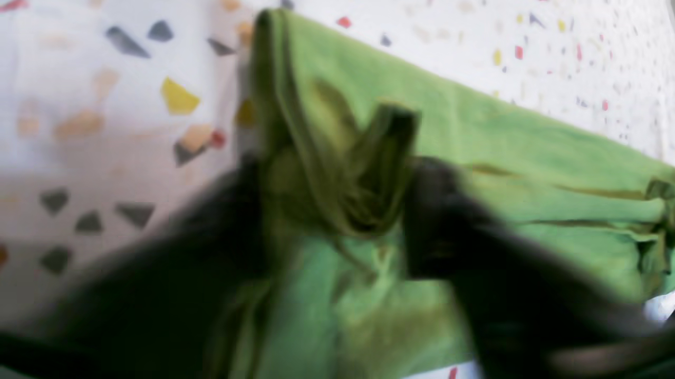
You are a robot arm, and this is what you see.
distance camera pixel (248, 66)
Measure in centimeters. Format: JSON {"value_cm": 10.0}
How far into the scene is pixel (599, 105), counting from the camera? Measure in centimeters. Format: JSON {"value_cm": 24.7}
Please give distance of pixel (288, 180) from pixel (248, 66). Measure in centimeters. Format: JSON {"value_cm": 4.3}
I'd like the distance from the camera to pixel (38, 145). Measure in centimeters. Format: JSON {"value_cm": 8.0}
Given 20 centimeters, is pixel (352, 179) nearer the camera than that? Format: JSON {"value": true}
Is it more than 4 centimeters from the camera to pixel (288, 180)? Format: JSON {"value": true}
